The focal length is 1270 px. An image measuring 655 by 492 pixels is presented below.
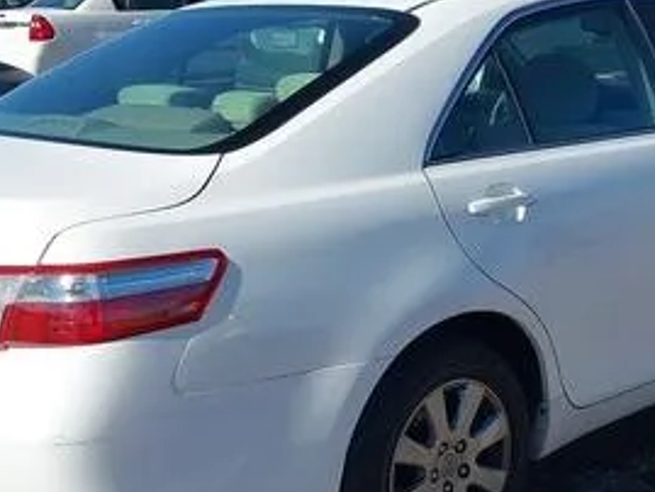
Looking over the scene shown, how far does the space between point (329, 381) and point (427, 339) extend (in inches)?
13.9

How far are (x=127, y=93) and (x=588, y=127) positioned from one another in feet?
4.36

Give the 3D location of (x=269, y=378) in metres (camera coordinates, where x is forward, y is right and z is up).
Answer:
(2.85, -0.13, -0.30)

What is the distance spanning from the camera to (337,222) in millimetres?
2988

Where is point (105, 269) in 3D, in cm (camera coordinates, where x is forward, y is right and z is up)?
(271, -47, -5)

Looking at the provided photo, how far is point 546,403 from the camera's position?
3526 millimetres

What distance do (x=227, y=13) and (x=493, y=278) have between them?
51.3 inches

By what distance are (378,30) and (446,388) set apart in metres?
0.99

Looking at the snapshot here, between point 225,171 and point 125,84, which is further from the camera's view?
point 125,84

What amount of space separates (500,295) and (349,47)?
0.77 metres

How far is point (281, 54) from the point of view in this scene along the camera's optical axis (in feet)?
11.6

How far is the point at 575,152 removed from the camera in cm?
359

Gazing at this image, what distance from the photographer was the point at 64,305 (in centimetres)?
270

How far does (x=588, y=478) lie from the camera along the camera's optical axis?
4034 mm

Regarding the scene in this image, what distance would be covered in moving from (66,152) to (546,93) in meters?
1.37

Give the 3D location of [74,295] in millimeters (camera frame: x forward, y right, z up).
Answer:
(2697, -531, -106)

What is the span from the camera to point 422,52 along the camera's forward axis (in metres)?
3.36

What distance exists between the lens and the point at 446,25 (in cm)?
347

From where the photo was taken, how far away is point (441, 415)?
128 inches
